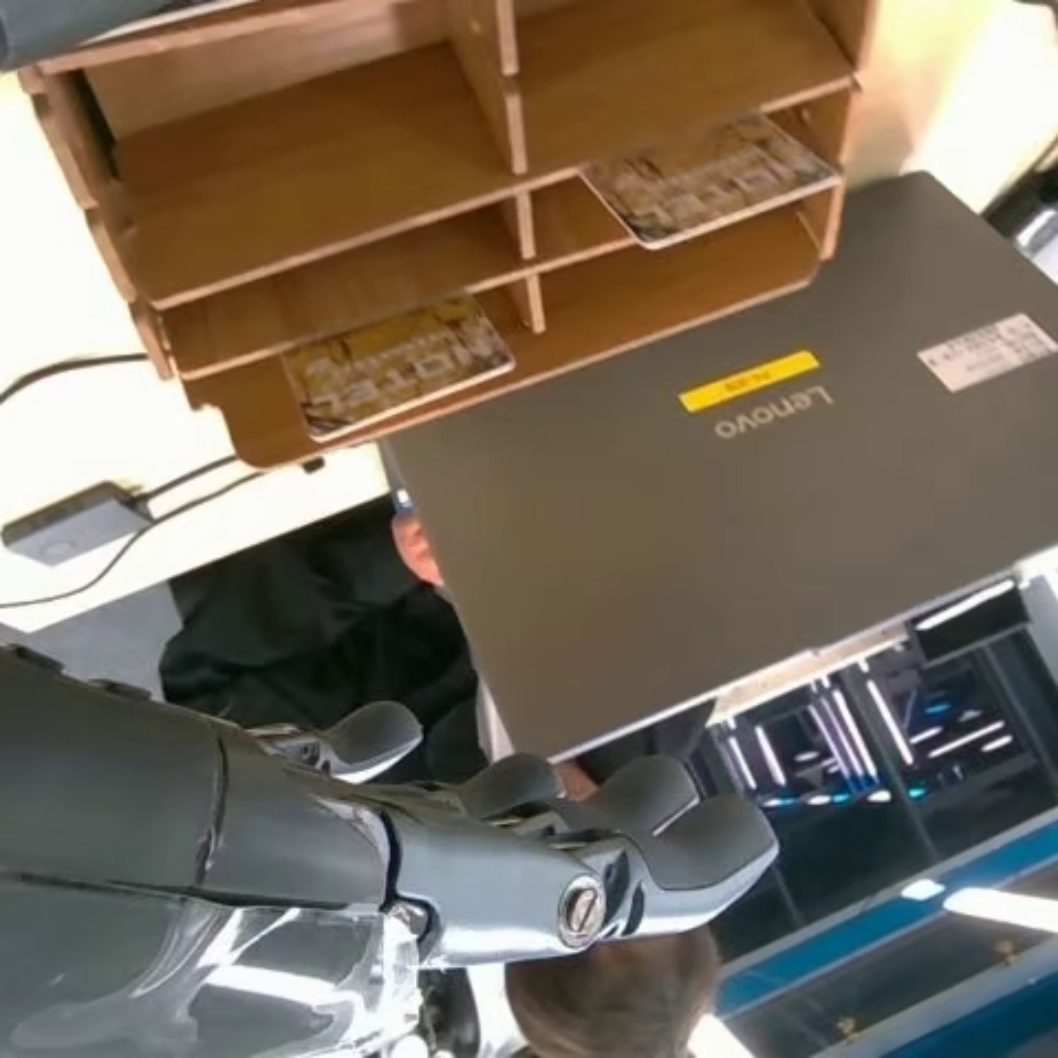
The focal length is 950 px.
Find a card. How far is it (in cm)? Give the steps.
Position in the image: (369, 373)
Edge pixels: (298, 397), (497, 331)
Apparent size = √((497 − 298)² + (397 − 331)²) = 210 px
True size ≈ 5.3 cm
Distance = focal length × true size / apparent size = 950 × 5.3 / 210 = 24.0 cm
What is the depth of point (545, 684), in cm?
38.7
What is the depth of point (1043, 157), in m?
0.589
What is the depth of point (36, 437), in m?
0.447
